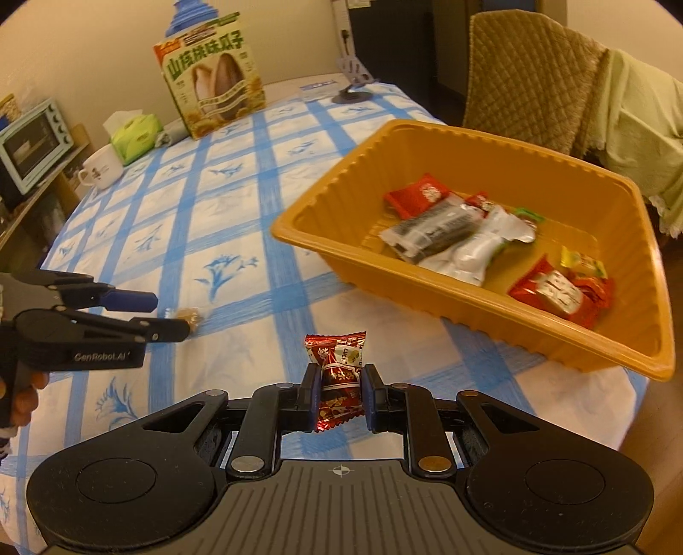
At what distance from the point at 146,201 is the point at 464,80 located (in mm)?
2849

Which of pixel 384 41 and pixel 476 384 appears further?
pixel 384 41

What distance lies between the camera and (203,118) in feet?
1.84

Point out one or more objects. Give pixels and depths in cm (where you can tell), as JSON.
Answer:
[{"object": "orange tray", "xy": [470, 299], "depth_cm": 15.2}, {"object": "red candy", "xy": [340, 376], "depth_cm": 13.7}, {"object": "quilted chair", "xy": [529, 73], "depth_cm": 54.6}, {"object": "mug", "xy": [103, 169], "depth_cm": 52.4}, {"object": "green tissue pack", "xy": [137, 135], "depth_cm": 60.4}, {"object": "pale blue oven", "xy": [32, 145]}]

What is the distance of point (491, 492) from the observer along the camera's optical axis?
46 millimetres

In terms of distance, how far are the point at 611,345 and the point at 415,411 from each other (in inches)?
4.99

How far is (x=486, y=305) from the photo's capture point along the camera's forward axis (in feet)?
0.49

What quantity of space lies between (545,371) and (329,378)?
0.15 meters

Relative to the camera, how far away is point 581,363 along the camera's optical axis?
0.16 m

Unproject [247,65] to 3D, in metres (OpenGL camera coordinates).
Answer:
(-0.200, 0.494, -0.538)

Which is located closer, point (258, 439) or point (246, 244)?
point (258, 439)

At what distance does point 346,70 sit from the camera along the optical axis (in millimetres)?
513

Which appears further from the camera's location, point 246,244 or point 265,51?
point 265,51

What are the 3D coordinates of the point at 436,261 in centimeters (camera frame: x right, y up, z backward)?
(7.1, 2.5, -22.6)

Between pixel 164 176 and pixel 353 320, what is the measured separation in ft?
1.55

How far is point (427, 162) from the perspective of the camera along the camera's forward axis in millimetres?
312

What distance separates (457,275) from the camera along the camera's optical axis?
0.699ft

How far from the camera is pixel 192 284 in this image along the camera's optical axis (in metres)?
0.29
